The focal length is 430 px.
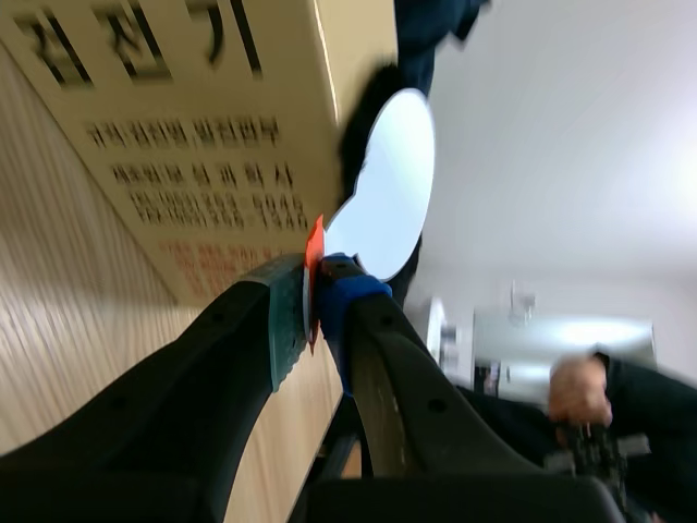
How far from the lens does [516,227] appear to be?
193.8cm

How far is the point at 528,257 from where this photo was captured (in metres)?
2.219

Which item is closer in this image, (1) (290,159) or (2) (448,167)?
(1) (290,159)

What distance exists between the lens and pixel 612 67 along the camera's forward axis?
42.33 inches

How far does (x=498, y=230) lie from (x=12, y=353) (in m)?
2.012

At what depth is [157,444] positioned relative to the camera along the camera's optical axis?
2.42 inches

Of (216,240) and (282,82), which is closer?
(282,82)

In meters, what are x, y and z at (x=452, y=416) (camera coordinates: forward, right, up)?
(0.065, 0.015, -0.024)

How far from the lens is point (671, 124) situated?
1219 mm

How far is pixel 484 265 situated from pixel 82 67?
95.44 inches

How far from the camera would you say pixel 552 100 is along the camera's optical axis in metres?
1.214

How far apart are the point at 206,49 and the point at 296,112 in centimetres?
2.9

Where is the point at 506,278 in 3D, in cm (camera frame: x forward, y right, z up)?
(252.6, 90.0, -11.6)

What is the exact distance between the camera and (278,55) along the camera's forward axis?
0.110m

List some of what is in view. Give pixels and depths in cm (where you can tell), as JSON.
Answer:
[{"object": "paddle", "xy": [387, 181]}, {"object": "box", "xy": [186, 131], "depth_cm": 13.5}]

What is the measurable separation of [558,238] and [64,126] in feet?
6.875

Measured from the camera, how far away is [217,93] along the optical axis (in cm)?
12.2

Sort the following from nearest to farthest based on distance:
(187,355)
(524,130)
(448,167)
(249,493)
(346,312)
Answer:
(187,355), (346,312), (249,493), (524,130), (448,167)
